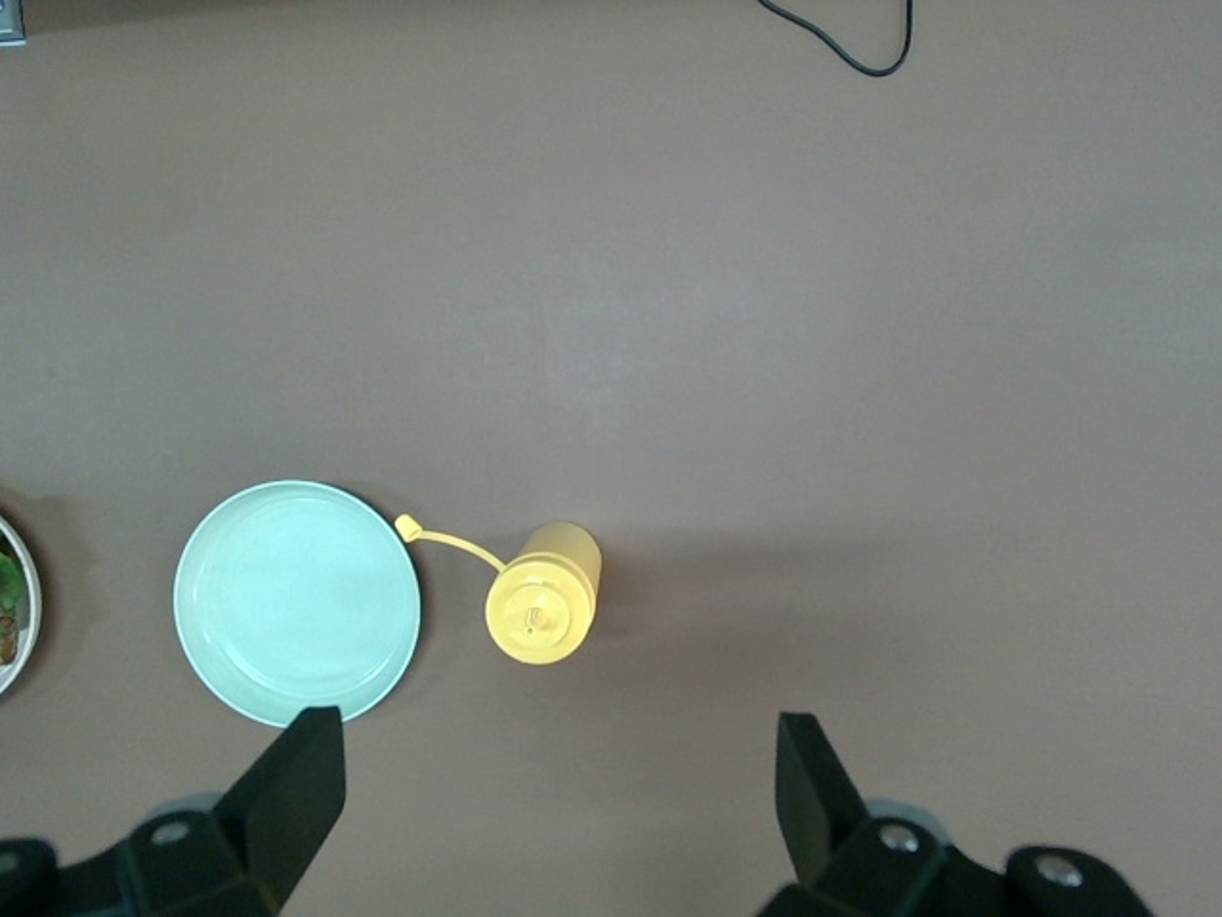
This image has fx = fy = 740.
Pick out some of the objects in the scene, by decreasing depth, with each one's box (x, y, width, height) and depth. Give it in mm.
- light blue plate: [174, 481, 246, 245]; 597 mm
- white bowl: [0, 516, 42, 177]; 592 mm
- yellow bottle: [395, 516, 206, 149]; 422 mm

